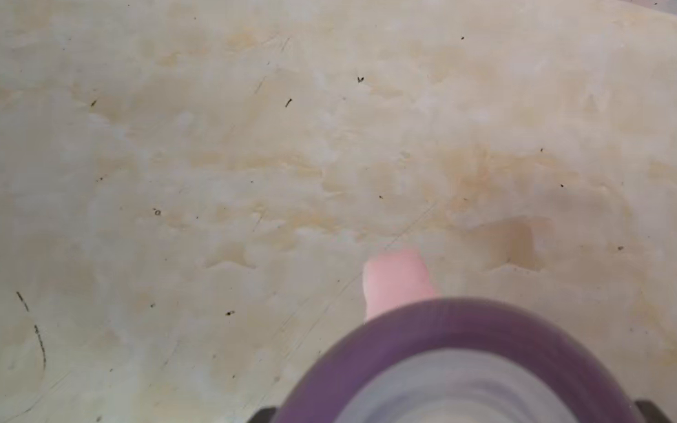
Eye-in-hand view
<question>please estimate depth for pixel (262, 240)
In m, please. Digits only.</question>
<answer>0.273</answer>
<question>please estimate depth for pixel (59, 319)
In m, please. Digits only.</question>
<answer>0.281</answer>
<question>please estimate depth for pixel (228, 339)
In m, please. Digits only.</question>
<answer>0.253</answer>
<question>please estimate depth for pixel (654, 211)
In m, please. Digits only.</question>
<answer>0.224</answer>
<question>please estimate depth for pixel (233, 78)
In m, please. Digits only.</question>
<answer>0.334</answer>
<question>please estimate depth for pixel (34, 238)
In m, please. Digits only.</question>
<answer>0.308</answer>
